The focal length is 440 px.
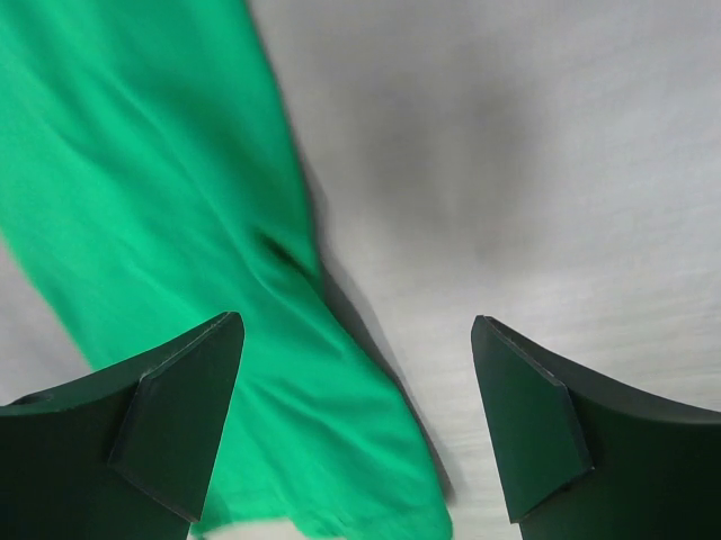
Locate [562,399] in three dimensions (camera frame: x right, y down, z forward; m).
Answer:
(0.038, 0.024, 0.082)

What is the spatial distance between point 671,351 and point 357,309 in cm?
12.1

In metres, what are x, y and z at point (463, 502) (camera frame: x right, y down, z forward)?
(0.053, 0.122, 0.230)

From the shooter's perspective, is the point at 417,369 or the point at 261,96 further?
the point at 417,369

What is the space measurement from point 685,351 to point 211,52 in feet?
0.672

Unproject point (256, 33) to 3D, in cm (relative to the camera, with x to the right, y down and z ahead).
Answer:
(-3.6, -8.1, 15.1)

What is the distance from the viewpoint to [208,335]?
0.387 ft

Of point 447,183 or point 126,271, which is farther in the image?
point 126,271

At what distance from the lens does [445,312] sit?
7.12 inches

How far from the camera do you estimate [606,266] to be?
0.154 m

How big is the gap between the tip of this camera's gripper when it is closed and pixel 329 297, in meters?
0.046

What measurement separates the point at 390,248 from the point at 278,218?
47 mm

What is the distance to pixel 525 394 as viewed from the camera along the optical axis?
0.101 metres

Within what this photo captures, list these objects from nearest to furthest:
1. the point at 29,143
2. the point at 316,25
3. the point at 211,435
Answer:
the point at 211,435
the point at 316,25
the point at 29,143

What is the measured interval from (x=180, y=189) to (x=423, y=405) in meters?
0.146

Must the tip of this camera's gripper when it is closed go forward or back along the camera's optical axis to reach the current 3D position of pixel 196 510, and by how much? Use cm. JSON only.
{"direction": "back", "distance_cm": 3.9}

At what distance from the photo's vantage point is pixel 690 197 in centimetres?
13.7

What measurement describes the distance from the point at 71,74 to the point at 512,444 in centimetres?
20.9

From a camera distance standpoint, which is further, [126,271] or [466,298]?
[126,271]

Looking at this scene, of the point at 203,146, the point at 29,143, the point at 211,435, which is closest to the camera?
the point at 211,435

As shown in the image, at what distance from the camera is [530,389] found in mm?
98

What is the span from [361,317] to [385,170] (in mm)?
67

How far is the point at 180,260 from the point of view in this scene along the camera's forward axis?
0.200 meters

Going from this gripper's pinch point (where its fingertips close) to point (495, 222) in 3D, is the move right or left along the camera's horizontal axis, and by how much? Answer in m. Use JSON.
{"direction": "right", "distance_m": 0.050}

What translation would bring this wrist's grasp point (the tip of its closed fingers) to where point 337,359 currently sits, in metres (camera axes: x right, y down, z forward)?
(-0.009, 0.024, 0.055)

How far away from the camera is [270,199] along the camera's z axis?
0.177 m

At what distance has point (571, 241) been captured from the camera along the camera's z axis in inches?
6.05
